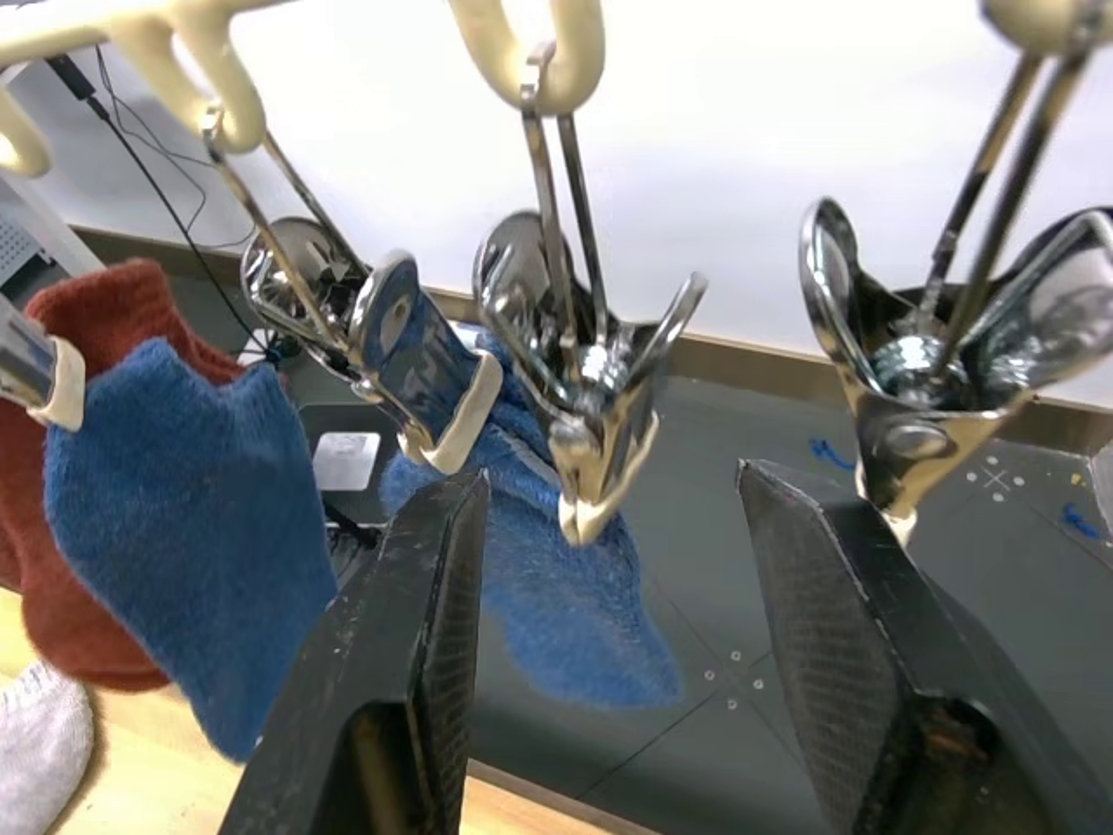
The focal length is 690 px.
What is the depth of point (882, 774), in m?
0.063
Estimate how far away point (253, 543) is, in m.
0.209
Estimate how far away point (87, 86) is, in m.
0.833
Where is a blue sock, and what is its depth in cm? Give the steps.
Position in the image: (186, 517)
Edges: (113, 615), (309, 456)
Apparent size = sqrt((309 - 113)^2 + (615 - 456)^2) = 252 px
True size ≈ 7.0 cm
Distance = focal length * true size / apparent size = 690 * 7.0 / 252 = 19.2 cm
